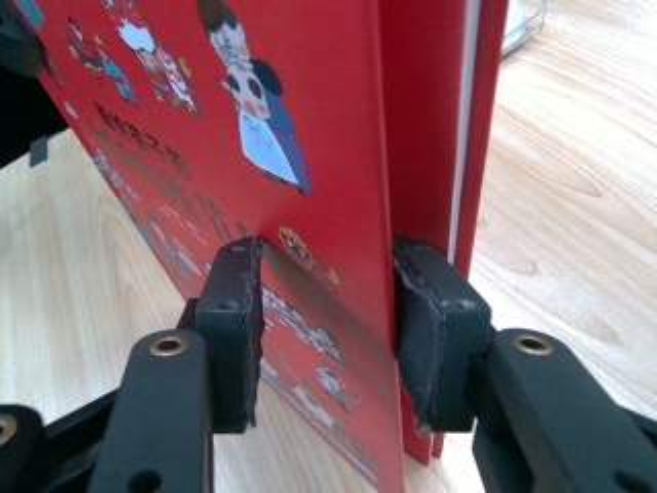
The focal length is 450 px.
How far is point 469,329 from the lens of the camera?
2.90 inches

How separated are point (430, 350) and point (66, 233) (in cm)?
39.1

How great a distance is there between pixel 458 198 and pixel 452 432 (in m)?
0.043

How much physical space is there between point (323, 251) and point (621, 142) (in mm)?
285

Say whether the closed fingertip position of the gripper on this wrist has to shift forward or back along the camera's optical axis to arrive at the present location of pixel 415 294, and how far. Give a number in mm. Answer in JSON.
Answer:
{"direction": "back", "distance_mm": 34}

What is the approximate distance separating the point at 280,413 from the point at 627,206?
230 mm

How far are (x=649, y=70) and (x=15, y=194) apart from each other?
55.4 centimetres

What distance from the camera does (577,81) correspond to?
333mm

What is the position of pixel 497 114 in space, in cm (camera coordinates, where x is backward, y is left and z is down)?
(-33.3, -12.1, -9.6)

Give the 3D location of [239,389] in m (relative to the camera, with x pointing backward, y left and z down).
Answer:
(-0.074, 0.015, 0.024)

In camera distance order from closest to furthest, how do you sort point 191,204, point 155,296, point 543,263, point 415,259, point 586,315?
point 415,259, point 191,204, point 586,315, point 543,263, point 155,296

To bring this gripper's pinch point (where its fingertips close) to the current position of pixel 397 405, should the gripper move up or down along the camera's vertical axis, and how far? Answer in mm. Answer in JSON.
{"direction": "down", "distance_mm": 32}

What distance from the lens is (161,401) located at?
2.22 inches

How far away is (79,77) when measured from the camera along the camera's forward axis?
0.158 m

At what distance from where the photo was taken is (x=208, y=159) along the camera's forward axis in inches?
4.05

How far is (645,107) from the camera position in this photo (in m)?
0.307

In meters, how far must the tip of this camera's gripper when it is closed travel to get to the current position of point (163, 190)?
0.093

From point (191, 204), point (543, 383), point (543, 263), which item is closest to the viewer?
point (543, 383)

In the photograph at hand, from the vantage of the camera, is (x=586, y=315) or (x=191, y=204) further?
(x=586, y=315)

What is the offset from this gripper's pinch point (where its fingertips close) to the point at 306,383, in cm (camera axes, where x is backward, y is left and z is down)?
(-7.6, 0.7, 5.1)

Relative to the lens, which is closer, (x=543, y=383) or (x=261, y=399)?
(x=543, y=383)

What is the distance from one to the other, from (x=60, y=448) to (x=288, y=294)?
0.078m

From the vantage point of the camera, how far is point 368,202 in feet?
0.223

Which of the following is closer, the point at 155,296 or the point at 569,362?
the point at 569,362

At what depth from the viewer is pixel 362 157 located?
63 millimetres

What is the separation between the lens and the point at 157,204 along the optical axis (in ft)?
0.636

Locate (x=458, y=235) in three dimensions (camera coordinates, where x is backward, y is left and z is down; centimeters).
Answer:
(-9.5, -2.7, -0.2)
